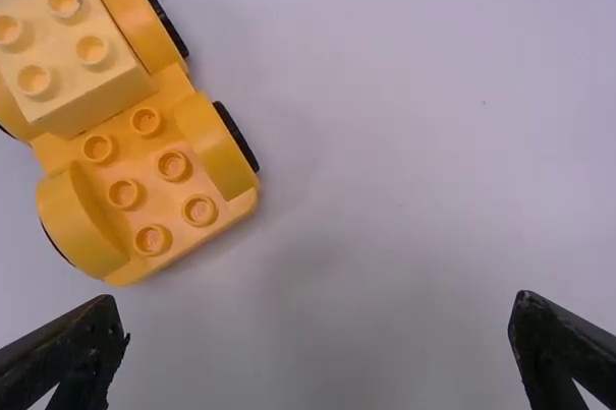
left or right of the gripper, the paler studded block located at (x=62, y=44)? left
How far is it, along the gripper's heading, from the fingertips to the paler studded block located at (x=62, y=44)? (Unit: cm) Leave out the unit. 4.0
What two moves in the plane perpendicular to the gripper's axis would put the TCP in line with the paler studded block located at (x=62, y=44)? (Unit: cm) left 6.9, then up 5.7
